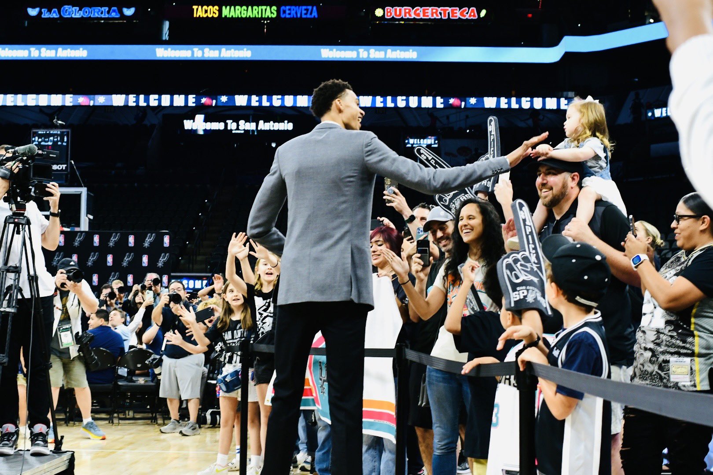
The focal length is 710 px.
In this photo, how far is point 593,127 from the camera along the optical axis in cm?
321

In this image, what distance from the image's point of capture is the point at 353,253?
2.48 metres

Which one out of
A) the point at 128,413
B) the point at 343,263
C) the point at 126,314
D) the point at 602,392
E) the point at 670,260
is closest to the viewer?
the point at 602,392

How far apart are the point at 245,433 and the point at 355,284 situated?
1.68 meters

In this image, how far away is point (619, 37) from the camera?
20.1 m

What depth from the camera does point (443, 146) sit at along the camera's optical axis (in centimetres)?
2127

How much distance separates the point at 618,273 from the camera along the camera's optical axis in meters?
2.85

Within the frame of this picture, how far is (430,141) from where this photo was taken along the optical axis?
20797 mm

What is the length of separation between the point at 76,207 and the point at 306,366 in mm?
19156

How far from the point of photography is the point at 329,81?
2711mm

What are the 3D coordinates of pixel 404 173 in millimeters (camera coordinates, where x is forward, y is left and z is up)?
(2451, -168, 223)

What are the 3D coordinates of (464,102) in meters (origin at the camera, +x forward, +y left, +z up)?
(19.59, -3.01, 3.76)

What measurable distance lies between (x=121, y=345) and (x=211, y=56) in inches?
523

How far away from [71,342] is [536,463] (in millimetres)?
5019

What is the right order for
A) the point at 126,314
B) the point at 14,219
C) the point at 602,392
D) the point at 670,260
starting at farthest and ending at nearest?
the point at 126,314 > the point at 14,219 > the point at 670,260 > the point at 602,392

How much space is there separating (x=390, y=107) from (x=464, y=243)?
1767 cm

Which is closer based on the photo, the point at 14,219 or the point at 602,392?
the point at 602,392

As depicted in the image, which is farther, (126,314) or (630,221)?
(126,314)

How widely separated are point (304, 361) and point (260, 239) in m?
0.53

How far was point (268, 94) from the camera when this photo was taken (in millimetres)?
20219

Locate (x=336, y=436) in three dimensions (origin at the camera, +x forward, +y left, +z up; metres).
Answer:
(2.46, 0.07, -0.69)

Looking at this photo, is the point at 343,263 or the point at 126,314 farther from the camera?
the point at 126,314

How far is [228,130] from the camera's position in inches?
859
